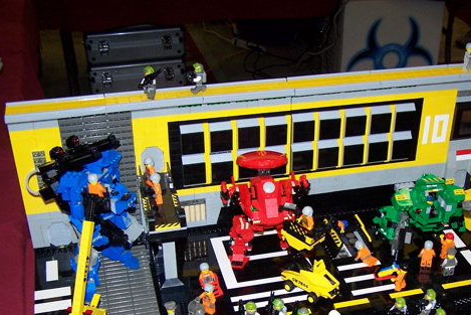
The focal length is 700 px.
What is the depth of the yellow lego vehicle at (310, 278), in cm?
95.8
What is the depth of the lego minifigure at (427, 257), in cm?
101.4
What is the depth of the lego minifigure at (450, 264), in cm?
99.6
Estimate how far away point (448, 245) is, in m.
1.01
